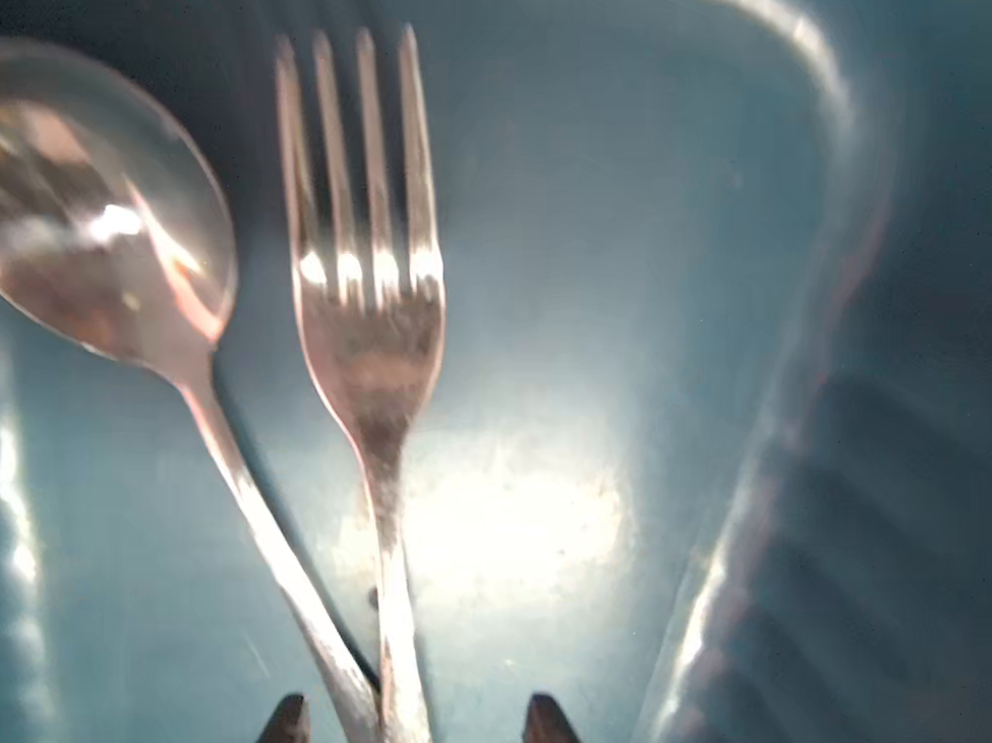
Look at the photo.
Suppose a toss meant for the spoon located at (x=73, y=190) hit the fork located at (x=364, y=308) instead. Did it go wide to the right or left of the target, as seen by the camera?
Right
In image pixel coordinates, with x growing rightward, does the spoon located at (x=73, y=190) have a smaller x value than the fork located at (x=364, y=308)?
Yes
Viewed upside down, would the fork located at (x=364, y=308) look lower in the photo than the spoon located at (x=73, y=190)?
No
